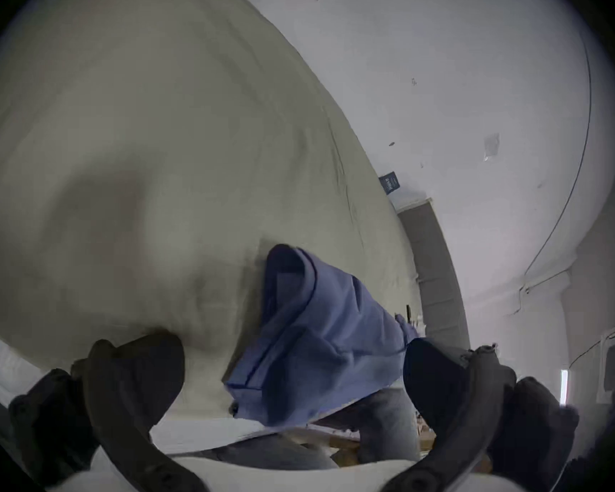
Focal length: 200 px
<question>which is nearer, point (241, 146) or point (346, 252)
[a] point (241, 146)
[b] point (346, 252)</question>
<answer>a</answer>
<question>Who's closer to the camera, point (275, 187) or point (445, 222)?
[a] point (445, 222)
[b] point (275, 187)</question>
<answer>b</answer>
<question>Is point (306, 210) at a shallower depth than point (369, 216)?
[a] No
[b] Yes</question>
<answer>b</answer>
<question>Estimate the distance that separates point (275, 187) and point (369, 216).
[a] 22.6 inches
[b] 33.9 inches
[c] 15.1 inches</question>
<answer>c</answer>
